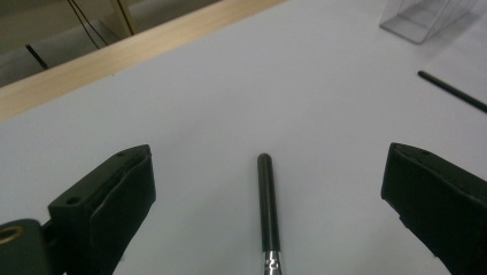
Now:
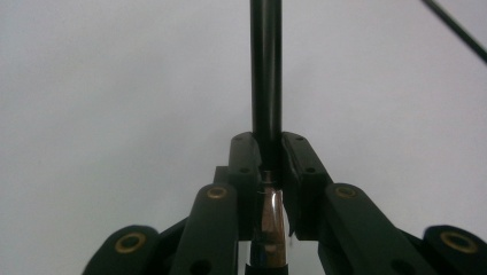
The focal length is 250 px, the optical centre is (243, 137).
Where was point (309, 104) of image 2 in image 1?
[328, 172]
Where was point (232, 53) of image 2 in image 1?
[257, 133]
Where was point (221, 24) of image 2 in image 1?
[247, 113]
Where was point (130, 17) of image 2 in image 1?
[179, 114]
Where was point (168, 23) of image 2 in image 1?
[206, 116]
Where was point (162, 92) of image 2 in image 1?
[200, 168]
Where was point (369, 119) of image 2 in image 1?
hidden
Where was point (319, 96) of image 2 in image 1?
[337, 164]
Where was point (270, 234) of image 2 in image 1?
out of view
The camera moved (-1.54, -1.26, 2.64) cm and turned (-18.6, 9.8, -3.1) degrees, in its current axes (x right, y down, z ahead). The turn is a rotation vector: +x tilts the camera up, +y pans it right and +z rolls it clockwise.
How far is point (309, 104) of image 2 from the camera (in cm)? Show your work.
In image 1: (328, 172)
Lens distortion: small
With the camera's turn undone = (328, 172) rotated by (18.6, -9.8, 3.1) degrees = (283, 93)
Shift in x = 283 - 309 = -26 px
Pixels from centre = 283 - 243 = 40 px
Depth = (focal length * move right - pixels from centre * move ahead) / shift = (250 * (-1.54) - 40 * 2.64) / (-26) = (-385 - 105.6) / (-26) = -490.6 / (-26) = 18.9 cm
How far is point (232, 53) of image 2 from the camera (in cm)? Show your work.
In image 1: (257, 133)
Lens distortion: small
With the camera's turn undone = (257, 133) rotated by (18.6, -9.8, 3.1) degrees = (216, 48)
Shift in x = 216 - 232 = -16 px
Pixels from centre = 216 - 243 = -27 px
Depth = (focal length * move right - pixels from centre * move ahead) / shift = (250 * (-1.54) - (-27) * 2.64) / (-16) = (-385 - (-71.28)) / (-16) = -313.72 / (-16) = 19.6 cm
